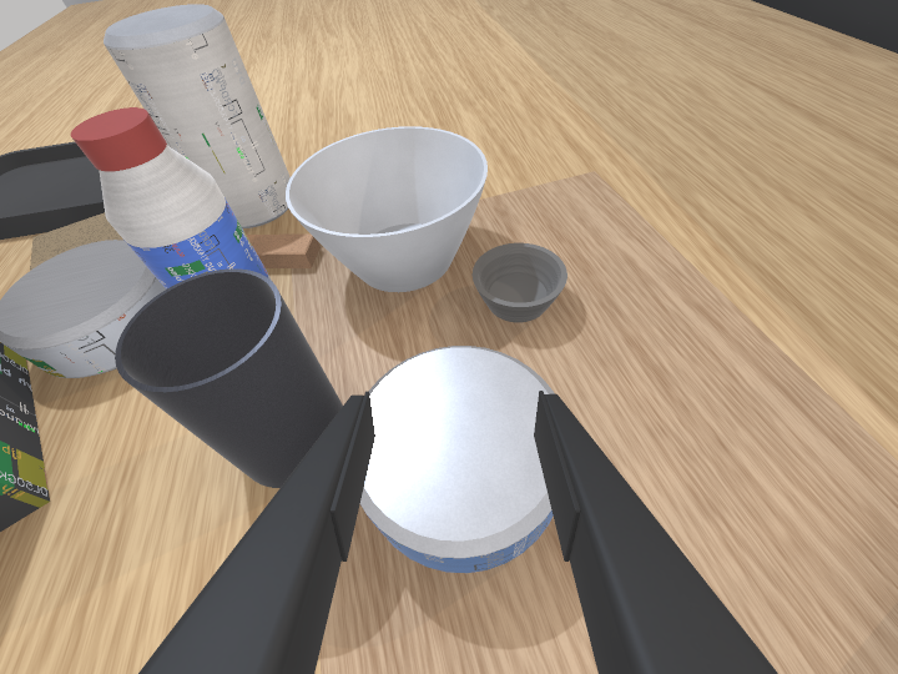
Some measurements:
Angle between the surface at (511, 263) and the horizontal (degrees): 69
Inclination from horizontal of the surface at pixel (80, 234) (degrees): 0
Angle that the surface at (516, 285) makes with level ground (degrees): 0
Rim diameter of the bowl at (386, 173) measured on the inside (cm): 10.7
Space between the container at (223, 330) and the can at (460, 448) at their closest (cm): 1.4
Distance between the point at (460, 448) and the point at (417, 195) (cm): 19.0
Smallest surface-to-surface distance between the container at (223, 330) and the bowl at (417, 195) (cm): 5.0
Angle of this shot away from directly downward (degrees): 39
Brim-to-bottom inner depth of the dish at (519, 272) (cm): 1.6
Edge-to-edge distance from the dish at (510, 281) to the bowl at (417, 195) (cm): 1.4
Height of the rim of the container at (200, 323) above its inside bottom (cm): 7.7
